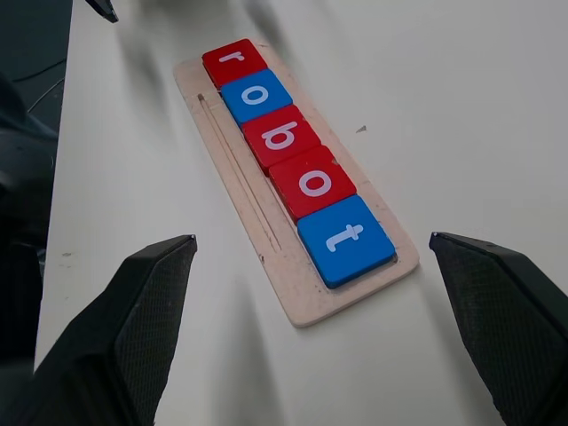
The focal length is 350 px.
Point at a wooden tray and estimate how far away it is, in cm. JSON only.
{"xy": [308, 302], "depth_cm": 14.1}
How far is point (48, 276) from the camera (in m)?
0.161
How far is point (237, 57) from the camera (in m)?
0.205
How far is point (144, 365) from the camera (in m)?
0.067
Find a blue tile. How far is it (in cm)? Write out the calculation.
Position in the image: (346, 241)
Endpoints: (329, 207), (362, 273)
Span in the image = √((362 - 329)² + (273 - 207)²) = 74 px
Physical span ≈ 3.1 cm
Distance from the camera = focal length × physical span / span in the image = 350 × 3.1 / 74 = 14.7 cm
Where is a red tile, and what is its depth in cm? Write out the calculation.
Position in the image: (311, 181)
Endpoints: (280, 196), (341, 167)
Span in the image = √((341 - 280)² + (196 - 167)²) = 68 px
Physical span ≈ 3.1 cm
Distance from the camera = focal length × physical span / span in the image = 350 × 3.1 / 68 = 16.0 cm
